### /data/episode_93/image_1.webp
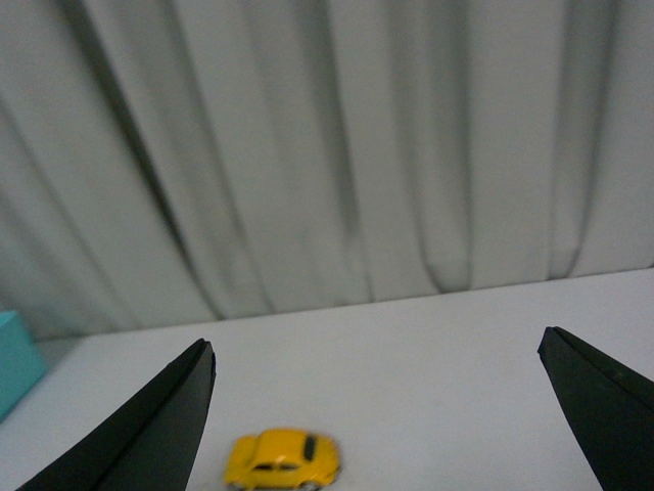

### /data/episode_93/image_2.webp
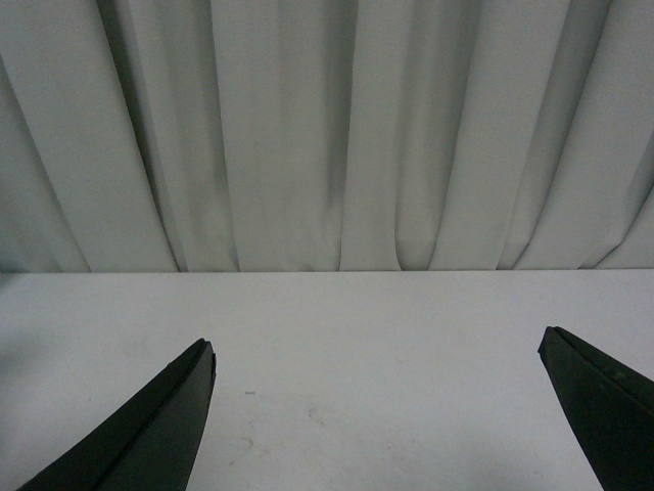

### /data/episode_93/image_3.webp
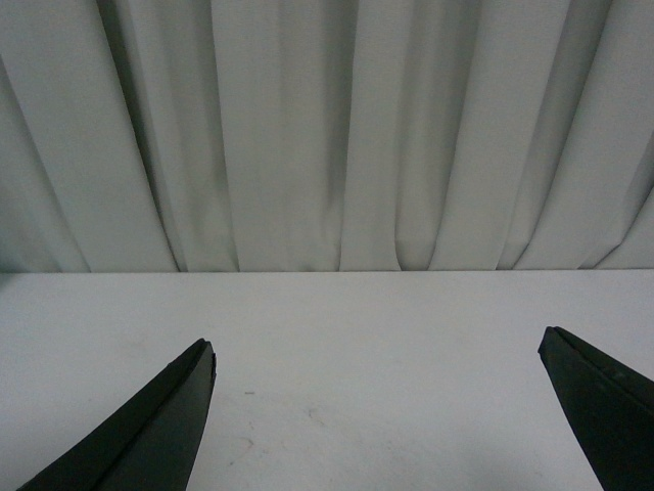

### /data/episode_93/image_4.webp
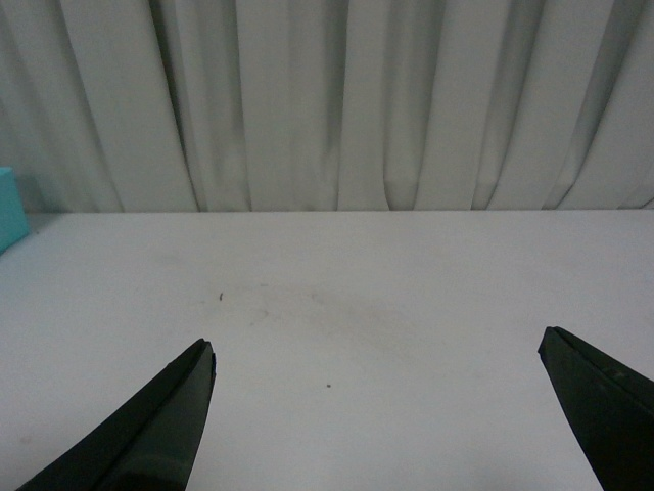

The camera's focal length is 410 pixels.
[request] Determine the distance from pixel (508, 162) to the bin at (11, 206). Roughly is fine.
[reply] About 29 inches.
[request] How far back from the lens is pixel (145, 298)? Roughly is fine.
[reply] About 21 inches.
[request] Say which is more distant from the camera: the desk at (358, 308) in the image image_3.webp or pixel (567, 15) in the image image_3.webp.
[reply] The desk at (358, 308) in the image image_3.webp.
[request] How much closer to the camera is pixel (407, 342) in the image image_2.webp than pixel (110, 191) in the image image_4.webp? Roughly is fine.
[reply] 7 inches.
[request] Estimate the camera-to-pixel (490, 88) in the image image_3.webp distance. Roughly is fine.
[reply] About 16 inches.
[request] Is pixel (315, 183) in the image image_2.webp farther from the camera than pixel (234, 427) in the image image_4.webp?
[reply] Yes.
